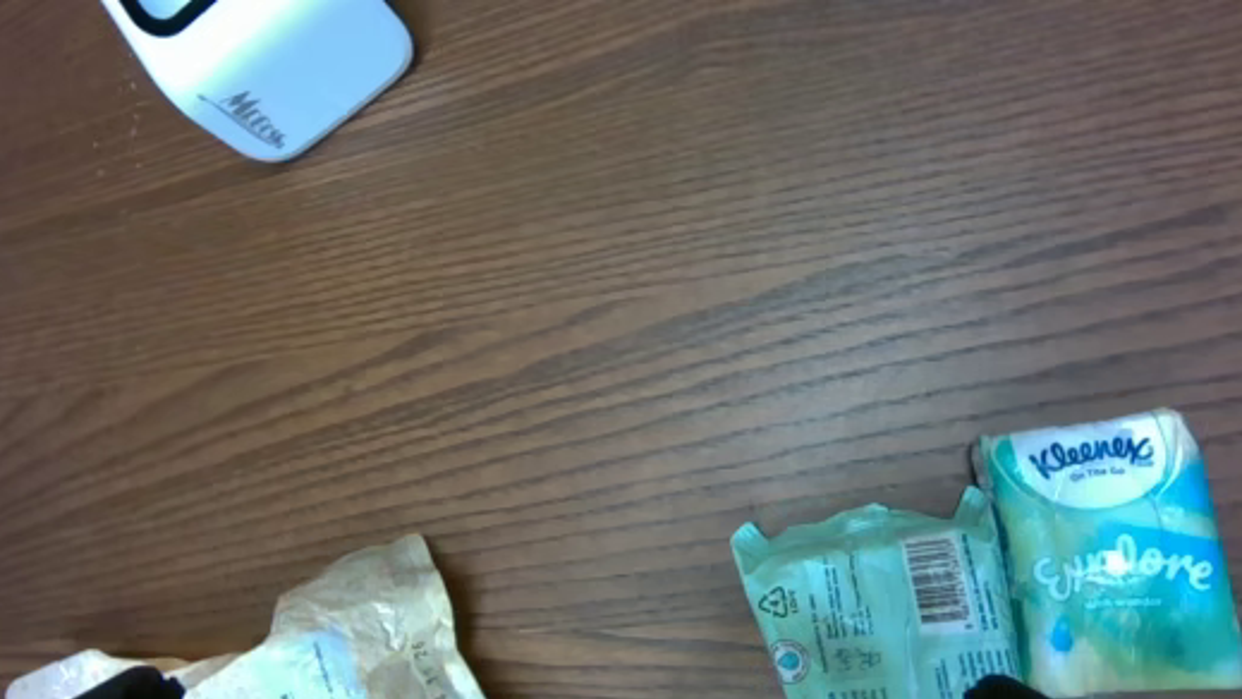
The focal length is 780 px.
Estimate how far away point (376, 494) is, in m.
0.32
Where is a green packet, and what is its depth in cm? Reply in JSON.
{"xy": [874, 585], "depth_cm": 23.2}
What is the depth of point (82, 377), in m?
0.37
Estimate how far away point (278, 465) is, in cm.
33.1
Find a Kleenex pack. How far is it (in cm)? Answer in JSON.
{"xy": [1099, 487], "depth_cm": 20.9}
